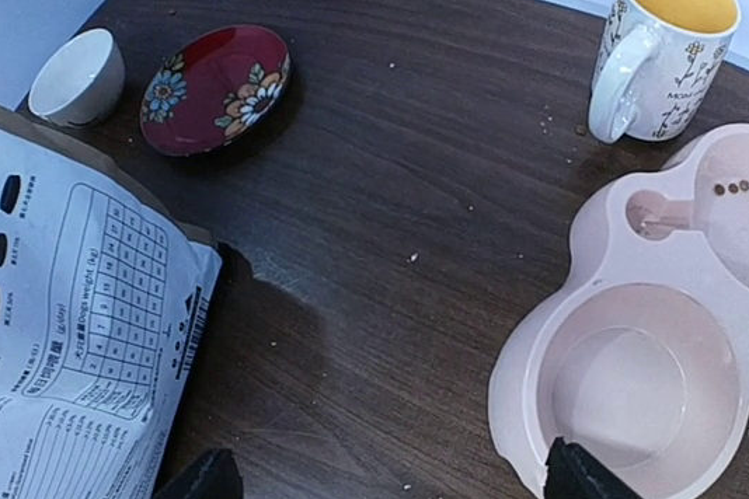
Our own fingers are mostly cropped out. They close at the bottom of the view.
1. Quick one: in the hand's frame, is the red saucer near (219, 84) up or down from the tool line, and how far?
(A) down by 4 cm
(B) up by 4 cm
B
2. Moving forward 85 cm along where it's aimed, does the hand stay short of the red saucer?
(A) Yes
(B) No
B
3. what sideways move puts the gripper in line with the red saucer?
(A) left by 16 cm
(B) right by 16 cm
A
